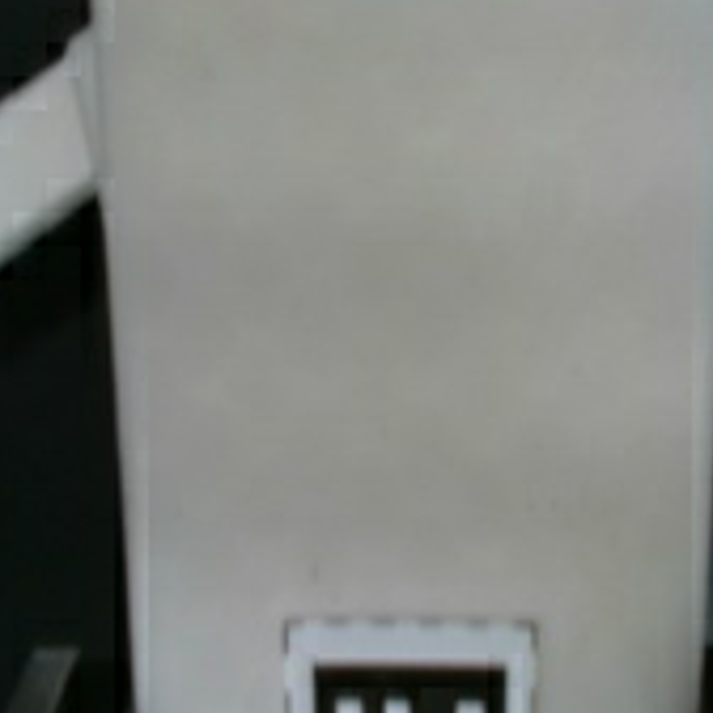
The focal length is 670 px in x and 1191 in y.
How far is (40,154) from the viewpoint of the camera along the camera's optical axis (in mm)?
200

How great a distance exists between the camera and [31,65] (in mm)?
229

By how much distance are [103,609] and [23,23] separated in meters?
0.119

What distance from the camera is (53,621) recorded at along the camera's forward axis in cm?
24.6

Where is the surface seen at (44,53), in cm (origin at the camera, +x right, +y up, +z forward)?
(-10.6, 5.8, 22.9)

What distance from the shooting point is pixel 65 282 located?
0.234 meters

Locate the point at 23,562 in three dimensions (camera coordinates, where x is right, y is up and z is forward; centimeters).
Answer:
(-12.0, -4.2, 24.4)

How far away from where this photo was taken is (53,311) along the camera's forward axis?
0.771 ft

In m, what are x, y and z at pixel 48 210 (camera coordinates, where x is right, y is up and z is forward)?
(-0.093, 0.025, 0.202)

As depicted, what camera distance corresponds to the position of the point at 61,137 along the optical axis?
0.654 feet

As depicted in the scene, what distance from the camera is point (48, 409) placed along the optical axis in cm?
23.8

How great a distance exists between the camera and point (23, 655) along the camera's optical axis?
247 mm

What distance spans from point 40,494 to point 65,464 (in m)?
0.011

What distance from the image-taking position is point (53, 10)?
22.8 cm
